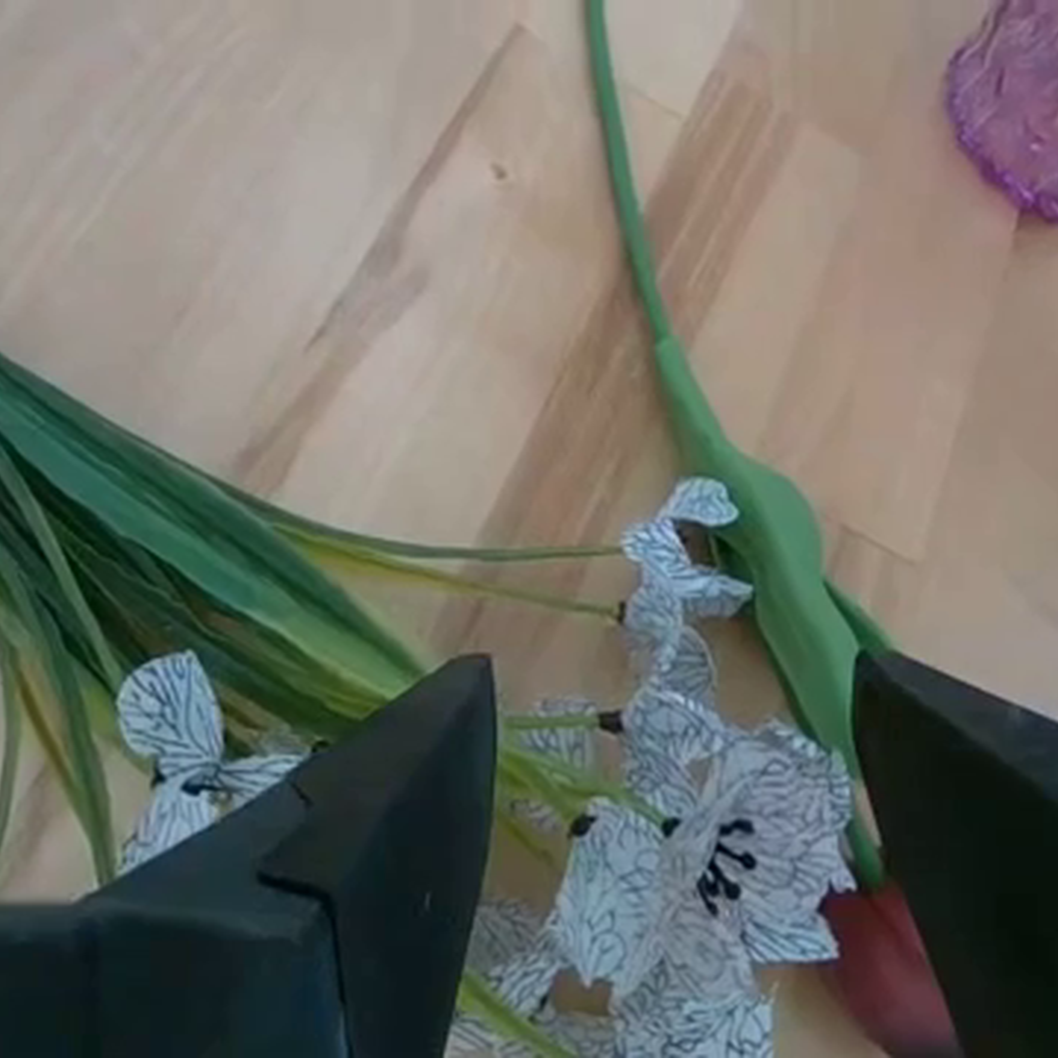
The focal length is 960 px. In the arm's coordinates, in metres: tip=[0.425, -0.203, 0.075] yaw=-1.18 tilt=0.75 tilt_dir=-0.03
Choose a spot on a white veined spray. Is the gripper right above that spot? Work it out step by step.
White veined spray: at (692, 839)
Where the gripper would land: (495, 762)
Gap right in the picture ≈ 0.026 m
Gap up in the picture ≈ -0.013 m
Picture right, in the arm's axes = (cos(yaw), sin(yaw)) = (cos(-1.18), sin(-1.18)) = (0.381, -0.925)
Picture up, in the arm's axes = (-sin(yaw), cos(yaw)) = (0.925, 0.381)
Move = gap right × picture right + gap up × picture up = 0.026 × (0.381, -0.925) + (-0.013) × (0.925, 0.381) = (-0.002, -0.029) m
Goal = tip + move = (0.425, -0.203) + (-0.002, -0.029) = (0.423, -0.232) m
Distance to move = √((-0.002)² + (-0.029)²) = 0.029 m
Lined up (within 0.02 m)? 0.029 ≥ 0.02, so no
